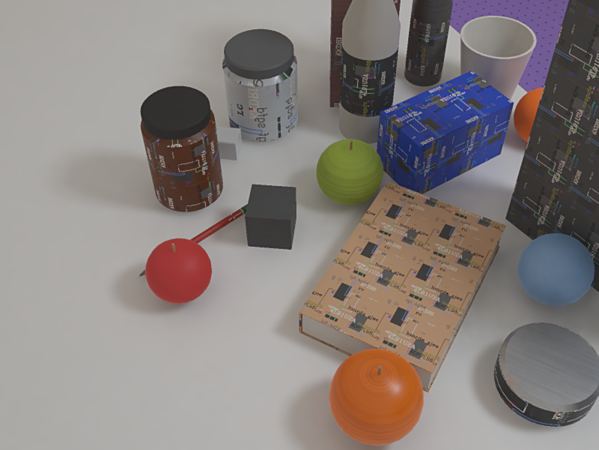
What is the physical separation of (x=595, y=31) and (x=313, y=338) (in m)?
0.347

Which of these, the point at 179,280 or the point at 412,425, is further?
the point at 179,280

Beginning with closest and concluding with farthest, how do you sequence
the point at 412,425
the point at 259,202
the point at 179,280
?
the point at 412,425 → the point at 179,280 → the point at 259,202

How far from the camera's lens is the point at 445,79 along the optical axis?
92.2 centimetres

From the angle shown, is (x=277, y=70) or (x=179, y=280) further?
(x=277, y=70)

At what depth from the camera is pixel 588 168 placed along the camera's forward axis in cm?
63.8

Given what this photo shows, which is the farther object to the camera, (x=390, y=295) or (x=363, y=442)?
(x=390, y=295)

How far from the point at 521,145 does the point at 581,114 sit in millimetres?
223

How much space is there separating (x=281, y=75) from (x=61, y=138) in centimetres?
27.3

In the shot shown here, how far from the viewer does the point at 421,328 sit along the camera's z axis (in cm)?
63.8

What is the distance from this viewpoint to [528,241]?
0.744 metres

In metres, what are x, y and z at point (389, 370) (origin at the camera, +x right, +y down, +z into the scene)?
(0.070, 0.112, 0.570)

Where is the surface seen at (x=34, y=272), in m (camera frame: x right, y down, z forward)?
(-0.261, 0.047, 0.726)

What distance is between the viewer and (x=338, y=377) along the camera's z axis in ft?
1.905

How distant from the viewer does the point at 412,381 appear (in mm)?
572

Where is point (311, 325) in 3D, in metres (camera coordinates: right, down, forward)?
(0.010, 0.090, 0.661)

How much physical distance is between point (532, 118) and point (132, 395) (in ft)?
1.652

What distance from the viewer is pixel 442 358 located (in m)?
0.646

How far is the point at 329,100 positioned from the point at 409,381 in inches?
16.84

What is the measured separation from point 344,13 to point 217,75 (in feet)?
0.693

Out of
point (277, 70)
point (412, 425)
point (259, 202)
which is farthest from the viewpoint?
point (277, 70)

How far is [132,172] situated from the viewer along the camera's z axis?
2.684ft

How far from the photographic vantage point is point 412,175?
0.767m
